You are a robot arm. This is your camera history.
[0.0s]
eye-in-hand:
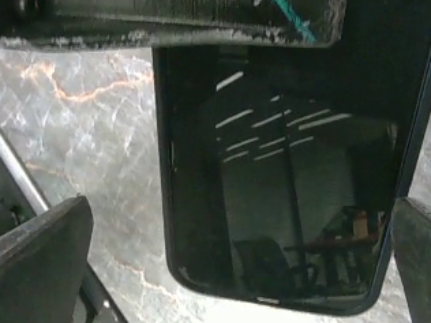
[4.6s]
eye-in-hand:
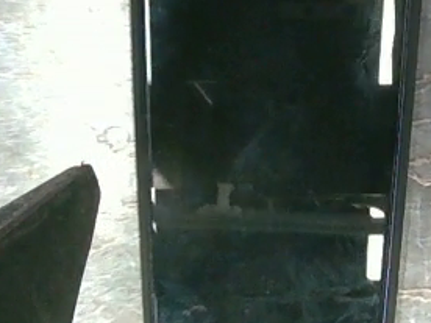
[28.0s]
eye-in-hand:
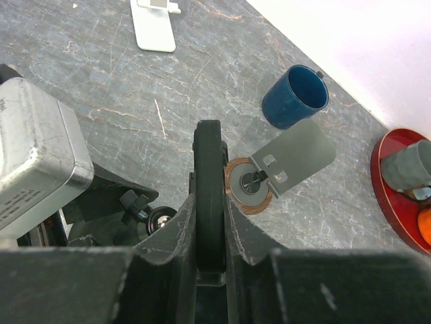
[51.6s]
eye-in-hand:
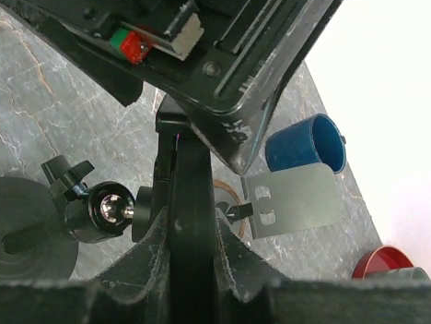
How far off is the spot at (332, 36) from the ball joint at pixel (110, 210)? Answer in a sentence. Measured in 3D, the distance from the ball joint at pixel (110, 210) to the spot at (332, 36) is 65.3cm.
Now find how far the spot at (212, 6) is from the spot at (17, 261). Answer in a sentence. The distance separating the spot at (17, 261) and the spot at (212, 6) is roughly 26.6cm.
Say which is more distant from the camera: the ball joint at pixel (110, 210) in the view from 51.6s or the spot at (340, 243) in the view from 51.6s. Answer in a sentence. Comparing the spot at (340, 243) in the view from 51.6s and the ball joint at pixel (110, 210) in the view from 51.6s, the more distant object is the spot at (340, 243) in the view from 51.6s.
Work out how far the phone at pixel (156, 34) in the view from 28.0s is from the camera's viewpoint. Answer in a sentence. The phone at pixel (156, 34) in the view from 28.0s appears at a camera distance of 45.3cm.
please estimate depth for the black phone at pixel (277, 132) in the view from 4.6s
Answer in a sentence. The picture puts the black phone at pixel (277, 132) in the view from 4.6s at a depth of 16.6cm.
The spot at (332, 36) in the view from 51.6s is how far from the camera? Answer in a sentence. From the look of it, the spot at (332, 36) in the view from 51.6s is 69.8cm from the camera.
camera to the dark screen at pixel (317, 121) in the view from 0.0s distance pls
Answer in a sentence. The dark screen at pixel (317, 121) in the view from 0.0s lies at roughly 14.6cm from the camera.
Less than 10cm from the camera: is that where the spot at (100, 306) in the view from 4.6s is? No.
